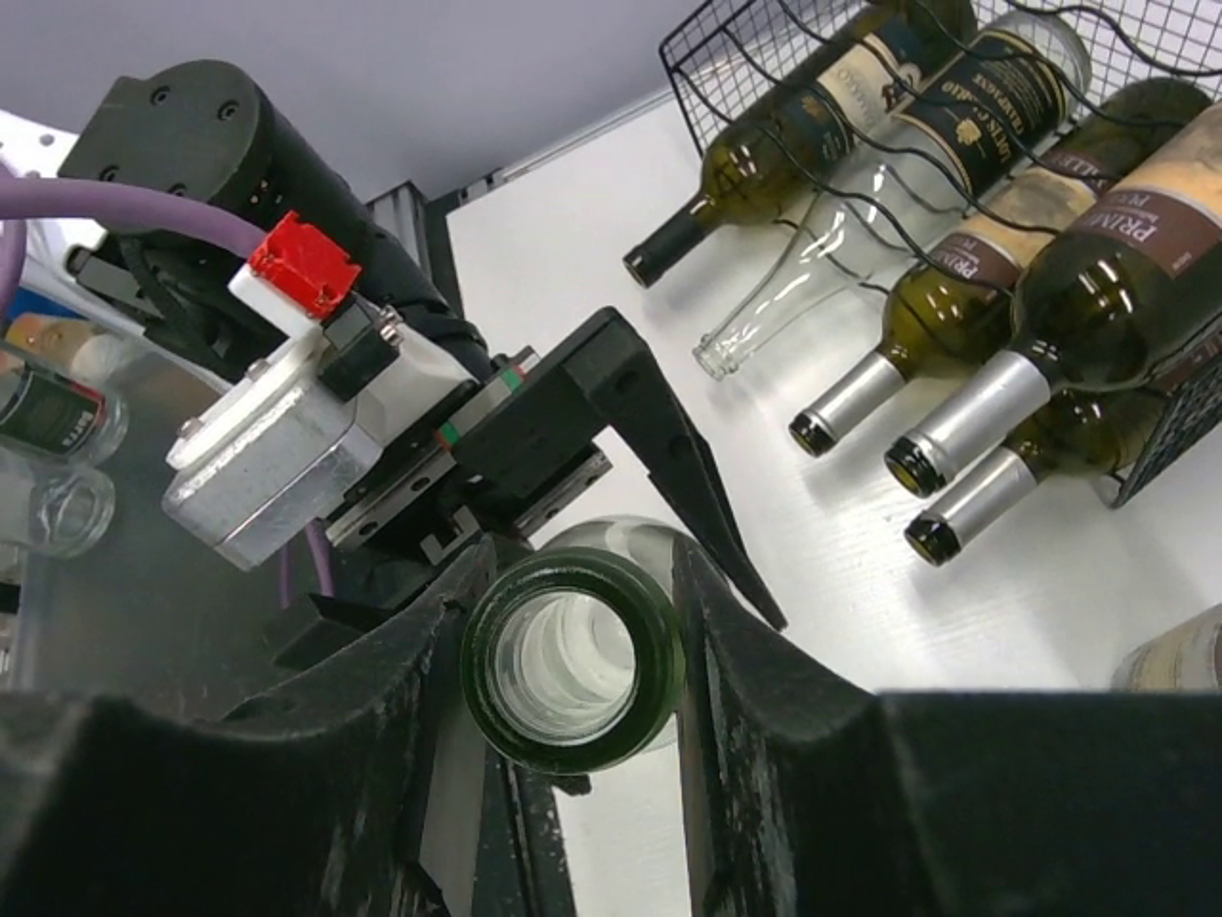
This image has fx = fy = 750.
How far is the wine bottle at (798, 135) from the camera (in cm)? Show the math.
Physical size ≈ 7.0 cm
Edges: (764, 96), (829, 171)
Size in pixels = sqrt((829 - 764)^2 + (171 - 96)^2) = 99 px
Depth = focal length * physical size / size in pixels = 750 * 7.0 / 99 = 53.0 cm
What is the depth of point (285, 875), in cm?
5.7
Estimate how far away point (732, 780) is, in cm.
6.7
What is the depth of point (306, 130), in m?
0.680
